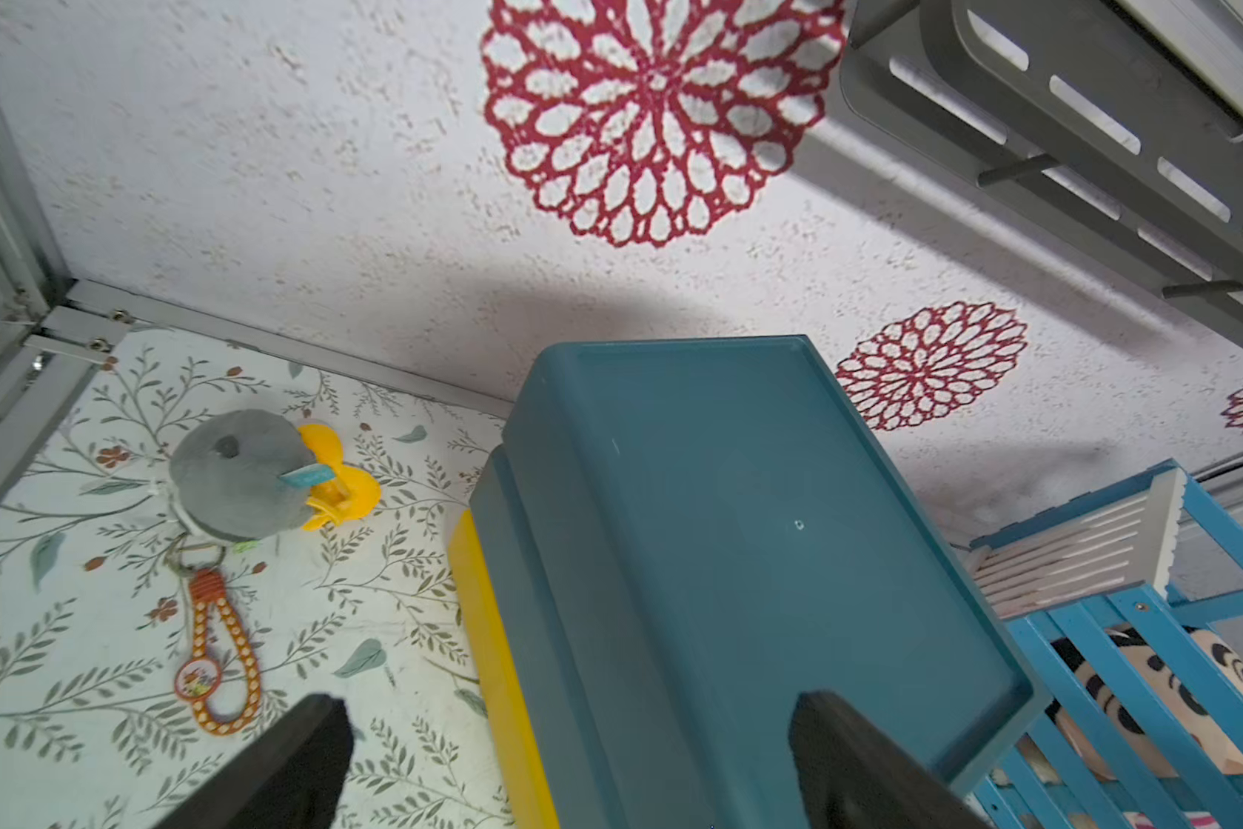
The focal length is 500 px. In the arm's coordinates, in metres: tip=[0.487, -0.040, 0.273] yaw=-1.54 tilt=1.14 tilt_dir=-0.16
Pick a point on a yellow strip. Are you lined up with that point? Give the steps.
Yellow strip: at (537, 822)
Going straight down, the gripper lands at: (408, 793)
Gap right in the picture ≈ 0.064 m
Gap up in the picture ≈ -0.013 m
Picture right, in the arm's axes = (cos(yaw), sin(yaw)) = (cos(-1.54), sin(-1.54)) = (0.031, -1.000)
Picture up, in the arm's axes = (-sin(yaw), cos(yaw)) = (1.000, 0.031)
Move = gap right × picture right + gap up × picture up = 0.064 × (0.031, -1.000) + (-0.013) × (1.000, 0.031) = (-0.011, -0.064) m
New position = tip + move = (0.487, -0.040) + (-0.011, -0.064) = (0.476, -0.104) m
Distance to move = √((-0.011)² + (-0.064)²) = 0.065 m
Lined up (within 0.02 m)? 0.065 ≥ 0.02, so no
